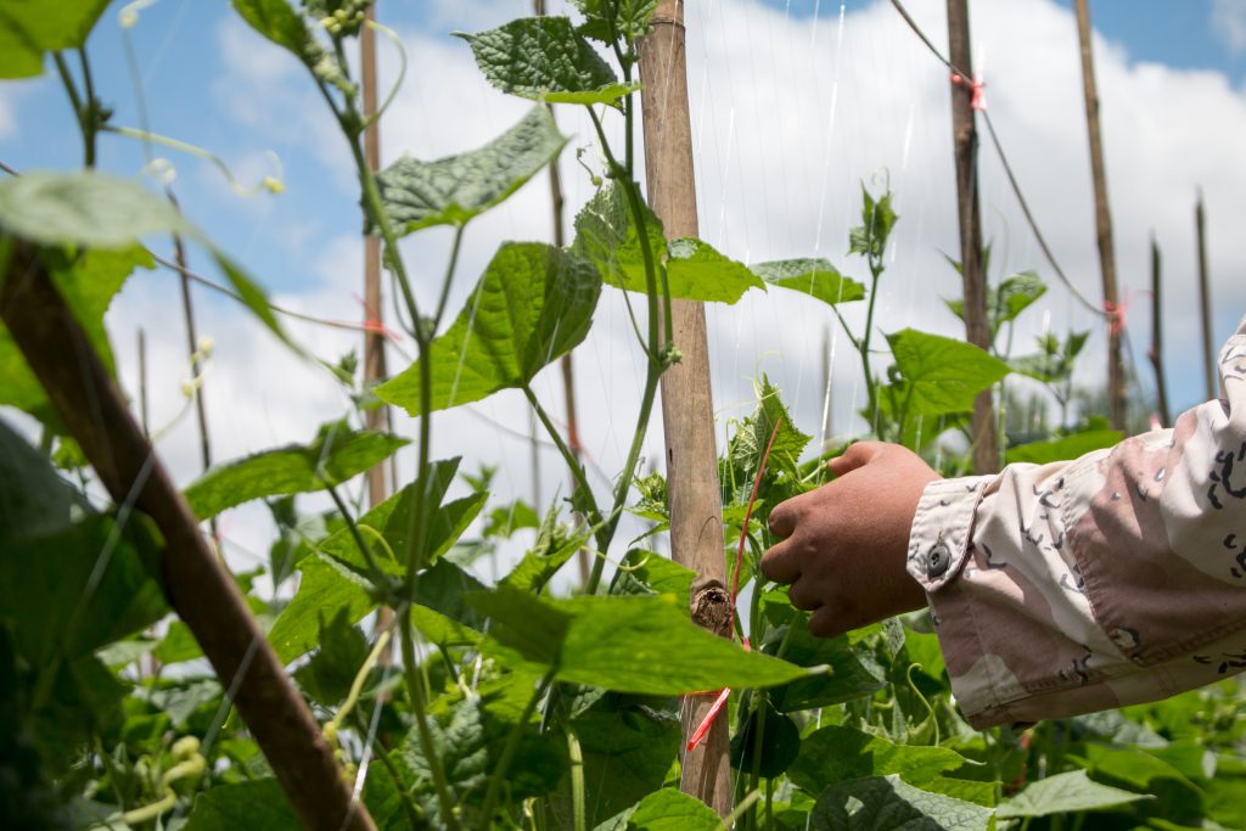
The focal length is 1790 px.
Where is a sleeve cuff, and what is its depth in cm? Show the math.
Position in the image: (943, 529)
Opposite edges: (922, 587), (964, 476)
Apparent size = sqrt((964 - 922)^2 + (587 - 476)^2) = 119 px
True size: about 5.9 cm
Distance = focal length * true size / apparent size = 1790 * 5.9 / 119 = 88.7 cm
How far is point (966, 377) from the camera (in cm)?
118.7
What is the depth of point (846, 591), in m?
0.880
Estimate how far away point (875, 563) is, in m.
0.895
